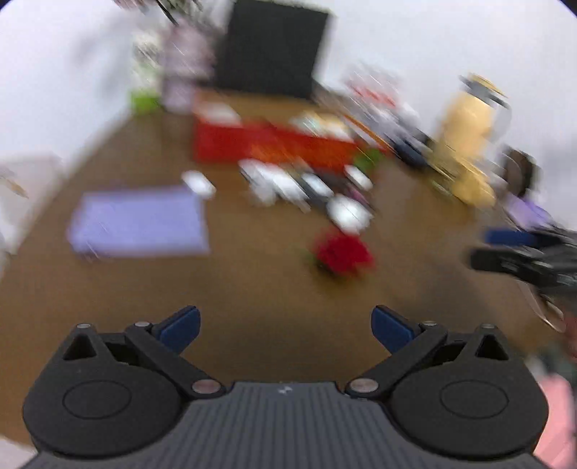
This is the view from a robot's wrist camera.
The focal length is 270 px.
With point <476, 216> set to zero depth, point <424, 73> sits at 7.9 inches.
Measured from the camera, point <372, 149> sits behind point <355, 363> by 8.8 inches.
Point <192, 79> is at a depth of 21.2 inches.
Looking at point <219, 92> and point <224, 297>, the camera sits closer to point <224, 297>.
Point <476, 216> and point <224, 297> are 22.0 inches apart.
